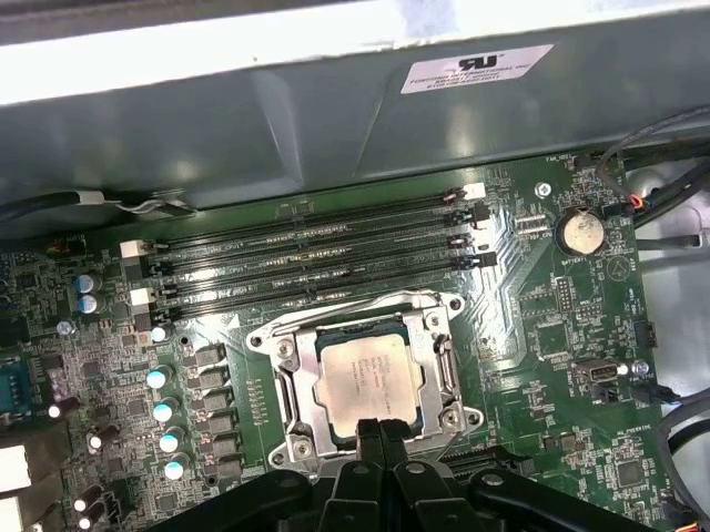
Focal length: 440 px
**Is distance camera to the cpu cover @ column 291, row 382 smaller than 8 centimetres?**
No.

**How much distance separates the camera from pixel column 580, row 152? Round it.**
Around 21 centimetres.

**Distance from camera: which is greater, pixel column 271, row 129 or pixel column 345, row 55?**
Pixel column 271, row 129.

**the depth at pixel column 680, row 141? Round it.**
Around 23 centimetres.

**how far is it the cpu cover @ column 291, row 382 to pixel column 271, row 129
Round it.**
Around 12 centimetres.

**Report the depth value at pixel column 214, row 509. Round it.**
Around 9 centimetres.

